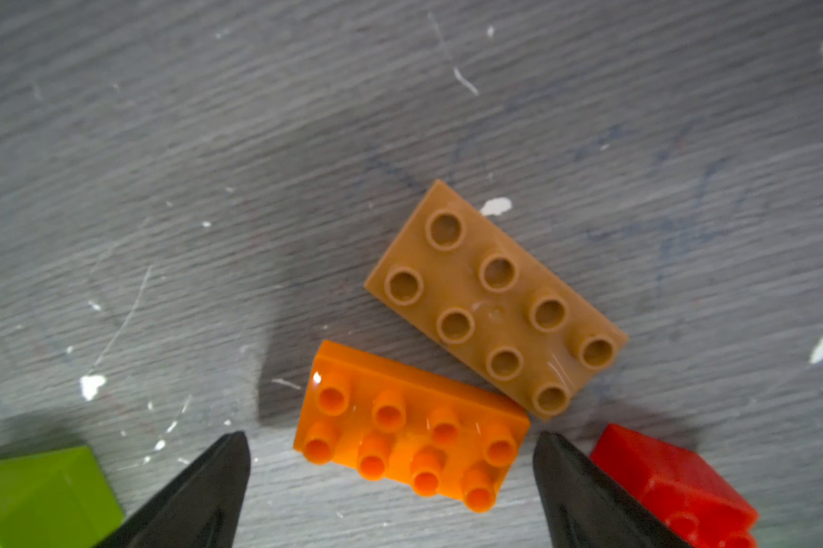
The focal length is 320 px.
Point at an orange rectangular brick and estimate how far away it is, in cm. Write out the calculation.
Location: (425, 431)
Endpoints: (304, 396), (513, 461)
Span in pixels = √((513 - 304)² + (461 - 396)²) = 219 px
Actual span ≈ 5.9 cm
Distance from the camera = focal length · actual span / span in pixels = 320 · 5.9 / 219 = 8.6 cm
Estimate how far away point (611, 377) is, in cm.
9.2
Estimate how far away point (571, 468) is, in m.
0.082
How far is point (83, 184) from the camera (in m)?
0.085
